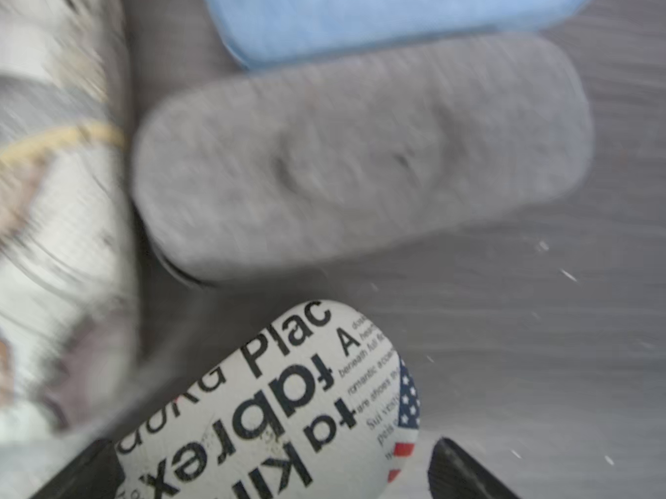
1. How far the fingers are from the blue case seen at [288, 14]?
4.8 inches
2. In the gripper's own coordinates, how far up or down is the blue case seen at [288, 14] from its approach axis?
4.2 inches up
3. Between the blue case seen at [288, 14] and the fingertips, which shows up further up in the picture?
the blue case seen at [288, 14]
